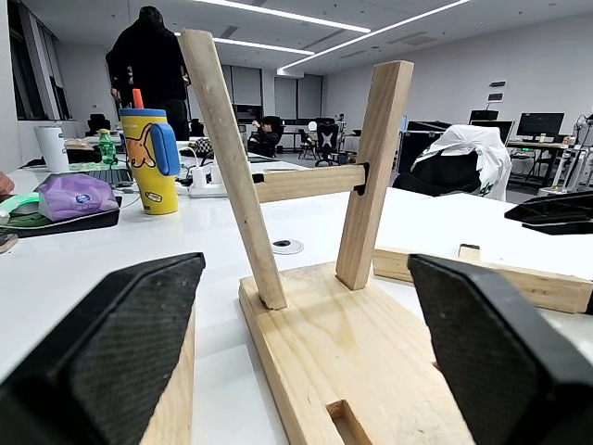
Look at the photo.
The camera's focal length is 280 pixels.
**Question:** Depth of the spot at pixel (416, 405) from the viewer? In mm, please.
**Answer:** around 166 mm

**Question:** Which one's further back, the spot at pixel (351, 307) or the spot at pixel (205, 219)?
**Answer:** the spot at pixel (205, 219)

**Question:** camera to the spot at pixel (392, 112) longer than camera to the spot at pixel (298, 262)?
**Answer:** no

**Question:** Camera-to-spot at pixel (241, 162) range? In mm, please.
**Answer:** around 201 mm

